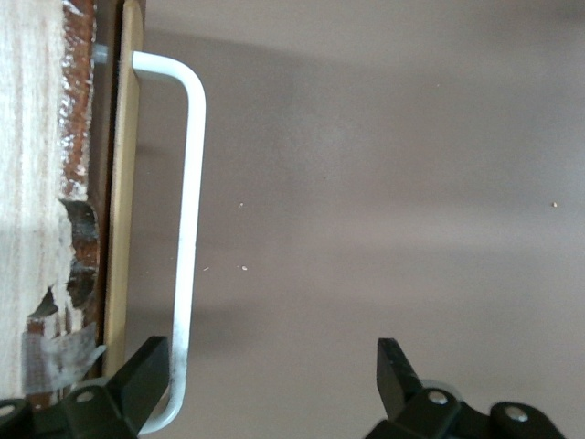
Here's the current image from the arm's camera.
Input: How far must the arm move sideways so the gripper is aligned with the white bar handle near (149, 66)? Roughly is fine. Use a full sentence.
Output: Compared with the fingertips, the white bar handle near (149, 66) sits off to the side by 4 centimeters to the left.
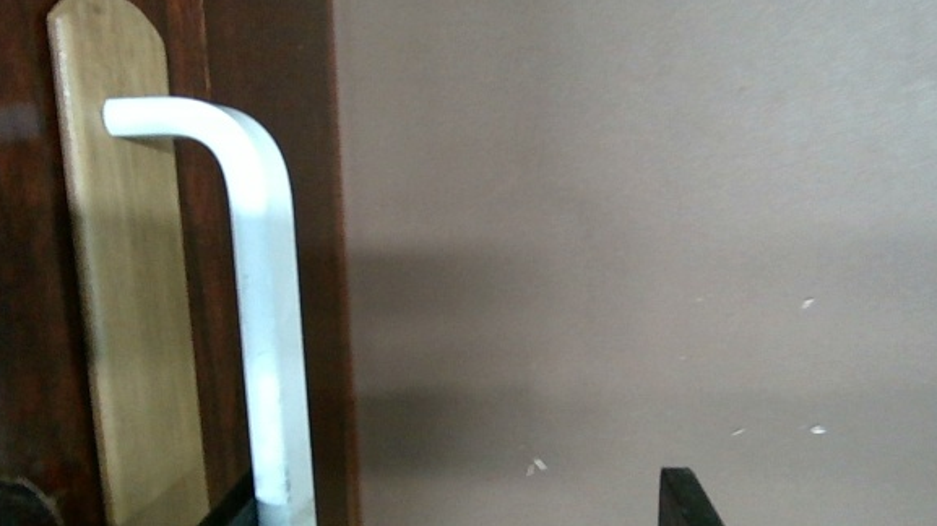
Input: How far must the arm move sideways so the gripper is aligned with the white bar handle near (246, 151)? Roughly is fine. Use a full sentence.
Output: Compared with the fingertips, the white bar handle near (246, 151) sits off to the side by 4 centimeters to the left.
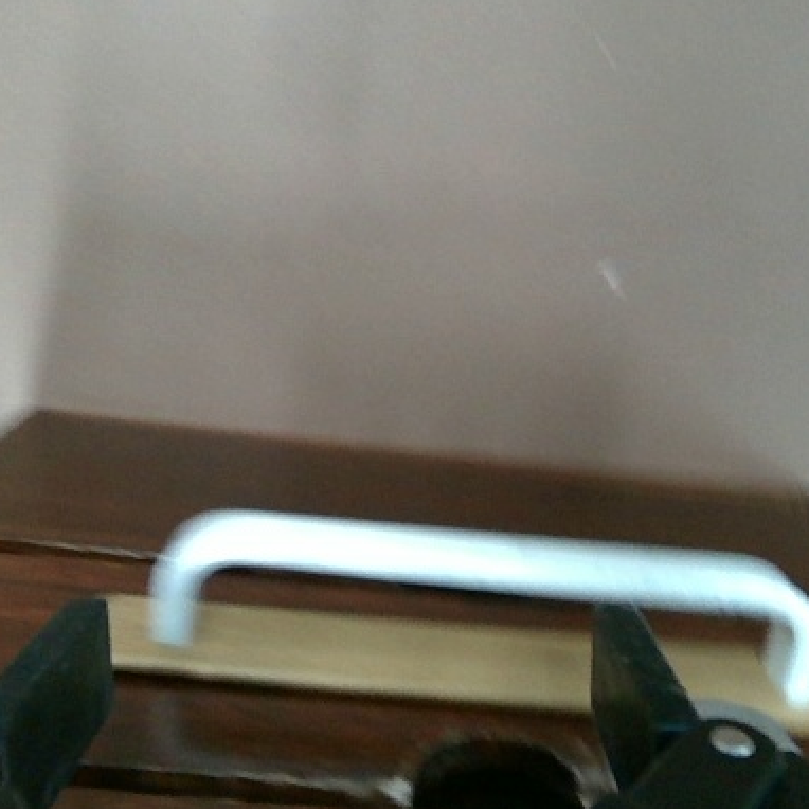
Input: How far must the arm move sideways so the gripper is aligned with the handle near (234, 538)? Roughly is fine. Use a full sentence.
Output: Compared with the fingertips, the handle near (234, 538) sits off to the side by 3 centimeters to the left.
